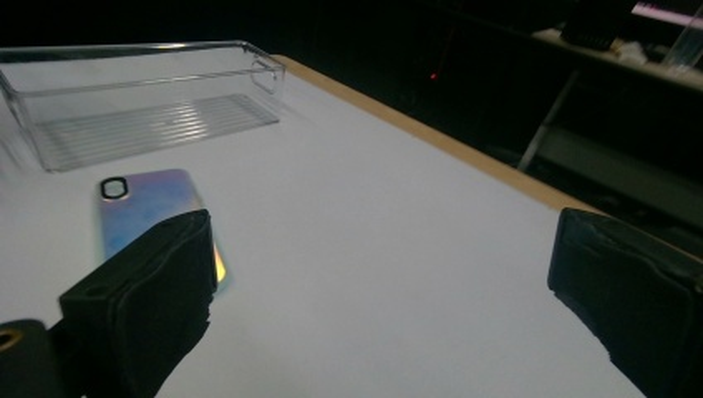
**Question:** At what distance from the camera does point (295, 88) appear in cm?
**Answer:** about 58.0 cm

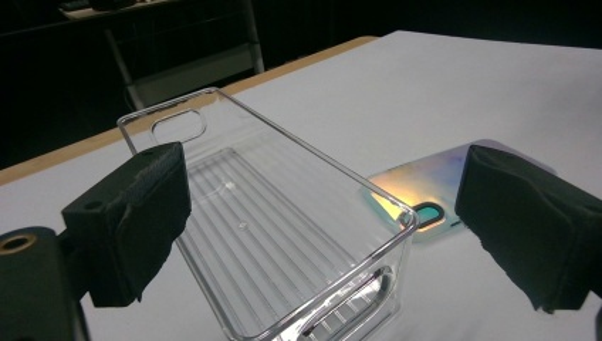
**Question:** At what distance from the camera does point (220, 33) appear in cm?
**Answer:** about 196.6 cm

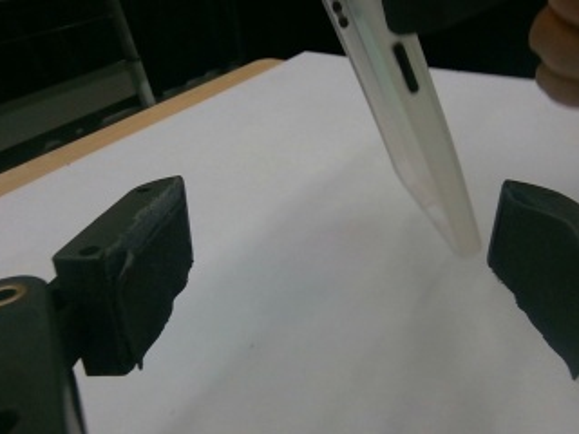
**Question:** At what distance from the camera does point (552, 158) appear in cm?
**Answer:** about 32.6 cm

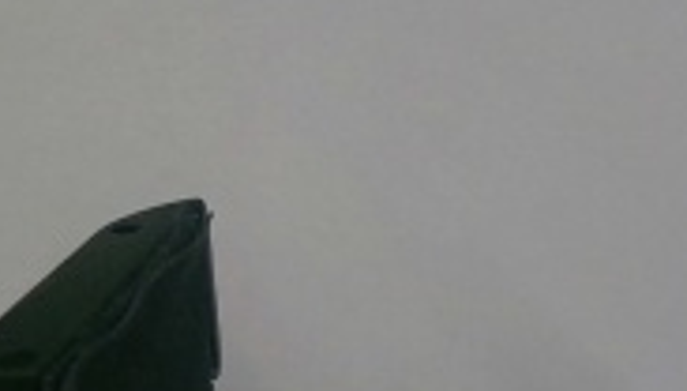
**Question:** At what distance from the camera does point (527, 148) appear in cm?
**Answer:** about 22.2 cm

